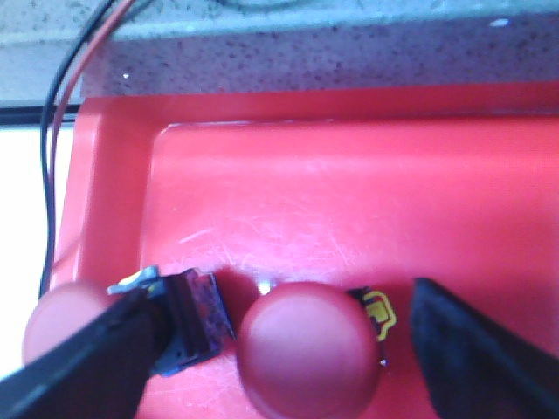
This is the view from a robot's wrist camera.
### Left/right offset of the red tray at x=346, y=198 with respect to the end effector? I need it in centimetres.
right 2.8

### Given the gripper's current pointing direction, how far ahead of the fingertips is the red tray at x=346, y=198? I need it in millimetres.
83

